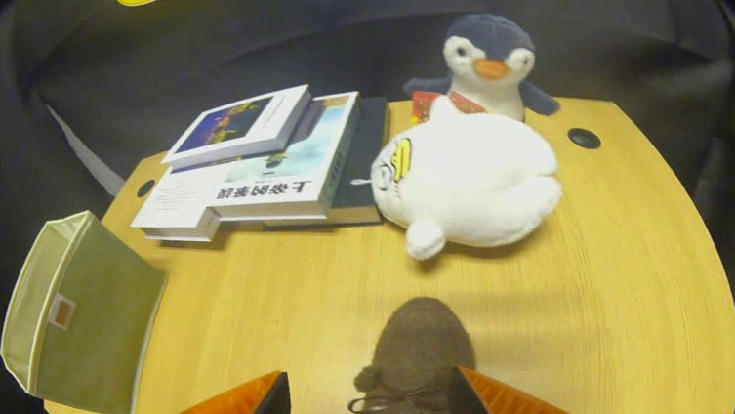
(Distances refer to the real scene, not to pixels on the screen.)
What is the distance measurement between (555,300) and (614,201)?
0.615 ft

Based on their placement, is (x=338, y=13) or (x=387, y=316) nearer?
(x=387, y=316)

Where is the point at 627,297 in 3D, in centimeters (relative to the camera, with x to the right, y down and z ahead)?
(26.8, 9.3, 23.6)

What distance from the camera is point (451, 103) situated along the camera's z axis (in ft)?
1.092

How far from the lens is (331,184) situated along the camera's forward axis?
0.372 meters

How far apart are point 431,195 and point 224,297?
0.284 metres

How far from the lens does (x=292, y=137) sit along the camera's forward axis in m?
0.436

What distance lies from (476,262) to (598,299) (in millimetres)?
140

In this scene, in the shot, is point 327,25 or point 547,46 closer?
point 547,46

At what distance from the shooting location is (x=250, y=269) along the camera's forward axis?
0.381m

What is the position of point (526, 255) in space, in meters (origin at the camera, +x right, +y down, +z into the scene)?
(0.169, 0.054, 0.307)

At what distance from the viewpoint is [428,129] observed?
309 millimetres

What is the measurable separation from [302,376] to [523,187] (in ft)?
0.957

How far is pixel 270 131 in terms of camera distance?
41.1cm

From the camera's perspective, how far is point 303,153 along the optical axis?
40.0cm

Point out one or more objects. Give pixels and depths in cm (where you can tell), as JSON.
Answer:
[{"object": "penguin plush", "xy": [488, 66]}, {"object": "brown slipper-like shoe", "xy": [410, 404]}, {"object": "wooden table", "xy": [615, 297], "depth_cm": 24.1}, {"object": "olive-green fabric storage box", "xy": [83, 314]}, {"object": "white plush toy", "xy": [469, 180], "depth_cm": 26.7}]

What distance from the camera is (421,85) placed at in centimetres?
37.7

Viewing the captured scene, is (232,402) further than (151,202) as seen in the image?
No
